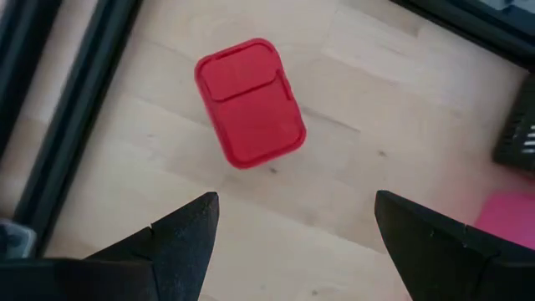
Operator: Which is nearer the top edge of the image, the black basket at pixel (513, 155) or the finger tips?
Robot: the black basket at pixel (513, 155)
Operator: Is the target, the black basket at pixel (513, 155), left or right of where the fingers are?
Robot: right
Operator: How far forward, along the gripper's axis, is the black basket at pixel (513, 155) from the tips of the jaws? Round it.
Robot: 5 in
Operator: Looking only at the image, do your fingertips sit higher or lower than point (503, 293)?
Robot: higher
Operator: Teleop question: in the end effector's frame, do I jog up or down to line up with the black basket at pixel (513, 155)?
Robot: down
